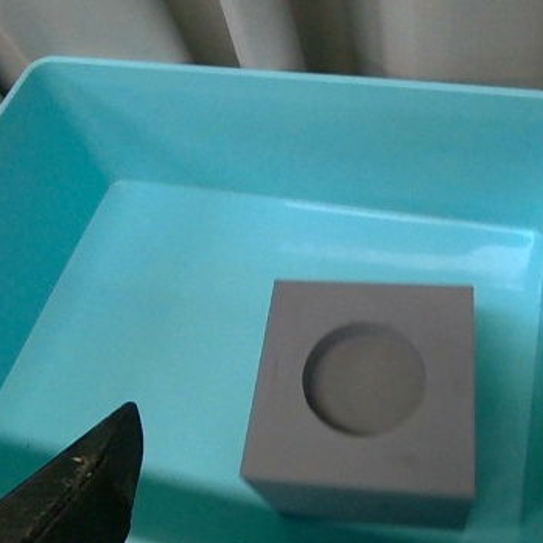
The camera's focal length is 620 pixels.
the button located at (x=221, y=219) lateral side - can't see any button
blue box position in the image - (x=304, y=134)
